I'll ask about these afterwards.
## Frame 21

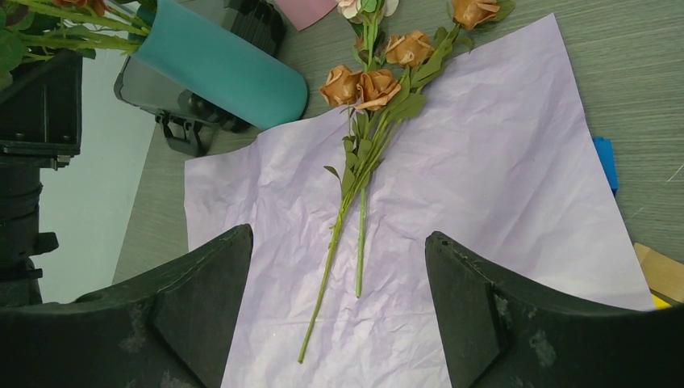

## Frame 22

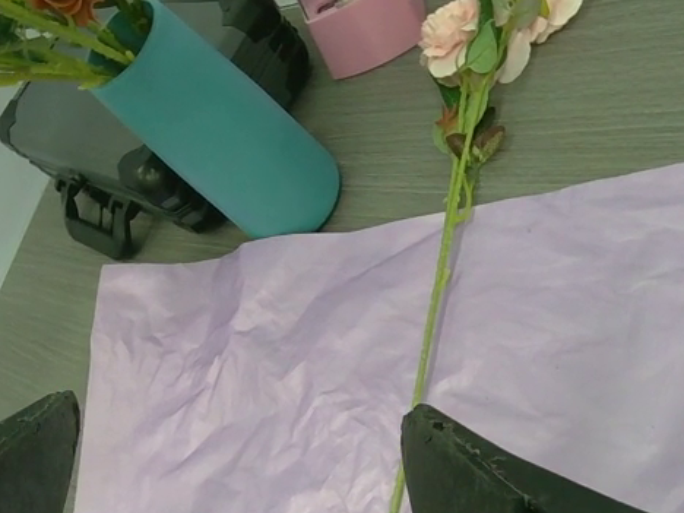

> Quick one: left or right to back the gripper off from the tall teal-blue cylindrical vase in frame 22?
Right.
